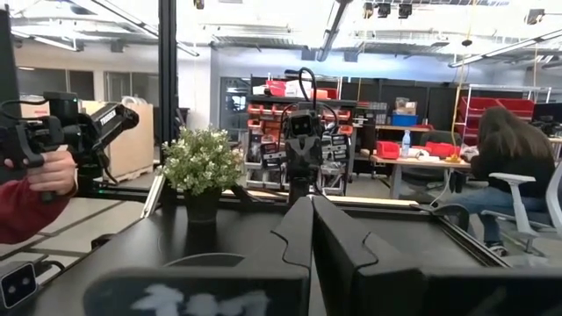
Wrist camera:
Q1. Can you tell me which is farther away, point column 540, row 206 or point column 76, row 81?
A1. point column 76, row 81

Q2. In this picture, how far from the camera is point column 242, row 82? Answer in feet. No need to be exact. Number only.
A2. 16

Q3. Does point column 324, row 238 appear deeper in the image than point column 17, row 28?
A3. Nope

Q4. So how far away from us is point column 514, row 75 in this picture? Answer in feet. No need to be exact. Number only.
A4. 14

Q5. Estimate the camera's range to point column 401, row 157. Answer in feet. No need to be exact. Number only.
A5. 7

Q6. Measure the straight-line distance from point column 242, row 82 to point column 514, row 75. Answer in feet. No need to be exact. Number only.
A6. 14

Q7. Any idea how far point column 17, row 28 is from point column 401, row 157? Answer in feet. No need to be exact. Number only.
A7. 19

